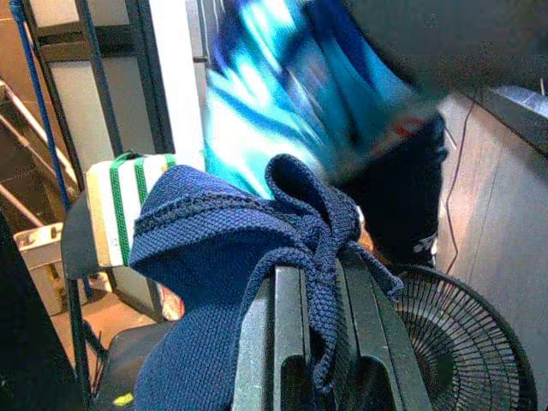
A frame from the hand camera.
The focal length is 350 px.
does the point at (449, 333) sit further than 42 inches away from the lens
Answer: No.
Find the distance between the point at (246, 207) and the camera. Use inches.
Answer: 3.7 inches.
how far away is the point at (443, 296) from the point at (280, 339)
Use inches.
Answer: 21.0 inches.
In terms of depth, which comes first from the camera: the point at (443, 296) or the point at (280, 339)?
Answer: The point at (280, 339).
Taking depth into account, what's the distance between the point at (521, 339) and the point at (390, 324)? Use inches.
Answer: 24.6 inches.
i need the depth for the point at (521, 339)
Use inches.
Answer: 21.4 inches.
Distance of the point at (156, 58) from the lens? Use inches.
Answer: 38.1 inches.
